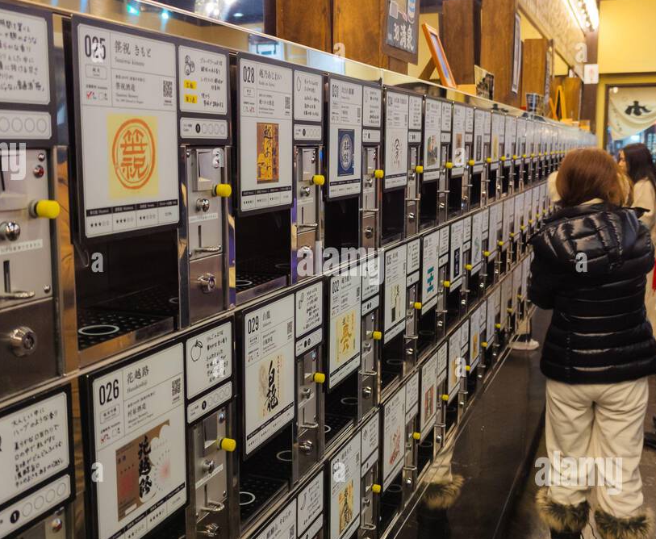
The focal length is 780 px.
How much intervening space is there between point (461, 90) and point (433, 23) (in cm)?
383

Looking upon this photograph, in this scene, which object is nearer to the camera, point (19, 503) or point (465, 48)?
point (19, 503)

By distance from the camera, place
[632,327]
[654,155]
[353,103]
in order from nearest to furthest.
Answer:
1. [353,103]
2. [632,327]
3. [654,155]

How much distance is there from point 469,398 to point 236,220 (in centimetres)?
173

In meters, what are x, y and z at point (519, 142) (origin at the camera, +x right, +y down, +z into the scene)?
(0.95, -0.63, 3.90)

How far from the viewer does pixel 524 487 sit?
4.06 metres

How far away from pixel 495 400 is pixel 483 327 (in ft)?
1.38

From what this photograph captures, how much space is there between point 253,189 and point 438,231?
4.09 feet

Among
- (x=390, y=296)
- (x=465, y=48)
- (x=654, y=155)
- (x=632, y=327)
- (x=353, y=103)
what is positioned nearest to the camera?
(x=353, y=103)

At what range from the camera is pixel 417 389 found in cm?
219

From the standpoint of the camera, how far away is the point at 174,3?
310 cm

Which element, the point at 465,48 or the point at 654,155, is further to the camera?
the point at 654,155

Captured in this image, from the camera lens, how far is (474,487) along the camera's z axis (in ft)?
9.41

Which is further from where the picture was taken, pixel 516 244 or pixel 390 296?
pixel 516 244

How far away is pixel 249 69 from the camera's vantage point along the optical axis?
117 centimetres

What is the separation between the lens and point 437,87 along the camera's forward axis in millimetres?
2310

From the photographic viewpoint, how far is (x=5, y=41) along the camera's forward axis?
721 millimetres

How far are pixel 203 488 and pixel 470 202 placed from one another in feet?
6.65

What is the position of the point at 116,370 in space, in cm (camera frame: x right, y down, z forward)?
(-24, 12, 89)

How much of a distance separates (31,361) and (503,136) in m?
2.97

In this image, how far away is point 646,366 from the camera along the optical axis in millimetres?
2848

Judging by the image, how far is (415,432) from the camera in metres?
2.20

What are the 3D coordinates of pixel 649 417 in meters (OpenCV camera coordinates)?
(2.07, 0.96, 4.97)
